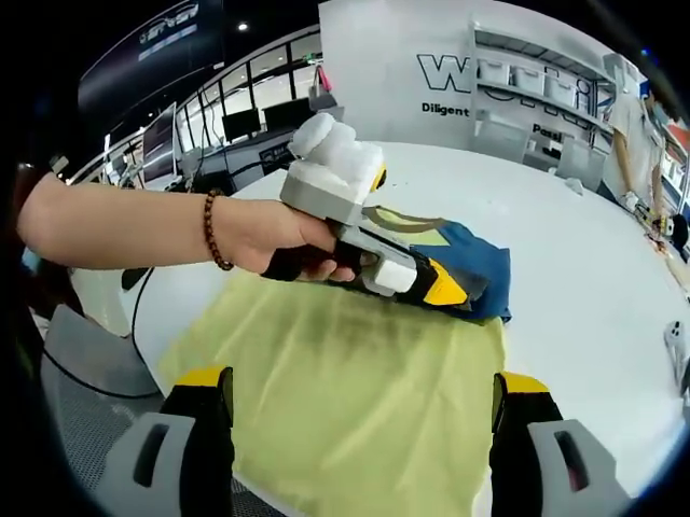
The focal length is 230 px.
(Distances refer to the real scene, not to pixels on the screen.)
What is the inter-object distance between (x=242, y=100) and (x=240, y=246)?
497.3cm

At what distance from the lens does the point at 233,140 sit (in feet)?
7.429

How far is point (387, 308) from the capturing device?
0.246 meters

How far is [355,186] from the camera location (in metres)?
0.148

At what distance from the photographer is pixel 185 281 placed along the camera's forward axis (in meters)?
0.316

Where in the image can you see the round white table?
[582,259]

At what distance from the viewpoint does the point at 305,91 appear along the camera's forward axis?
273.5cm

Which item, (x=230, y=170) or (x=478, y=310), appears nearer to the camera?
(x=478, y=310)

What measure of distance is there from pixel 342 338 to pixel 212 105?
18.958 ft

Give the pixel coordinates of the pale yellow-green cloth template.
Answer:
(356, 399)

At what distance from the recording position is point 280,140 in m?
2.006

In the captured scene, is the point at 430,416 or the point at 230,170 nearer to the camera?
the point at 430,416

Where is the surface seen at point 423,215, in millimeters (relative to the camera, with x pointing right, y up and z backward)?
(120, 98, -395)

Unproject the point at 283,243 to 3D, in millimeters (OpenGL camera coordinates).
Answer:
(-57, 20, -166)

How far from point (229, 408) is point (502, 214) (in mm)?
506

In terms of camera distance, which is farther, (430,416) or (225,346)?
(225,346)

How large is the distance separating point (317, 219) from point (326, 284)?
0.428 feet

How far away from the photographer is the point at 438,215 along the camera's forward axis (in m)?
0.393

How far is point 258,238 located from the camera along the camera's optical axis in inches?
6.22
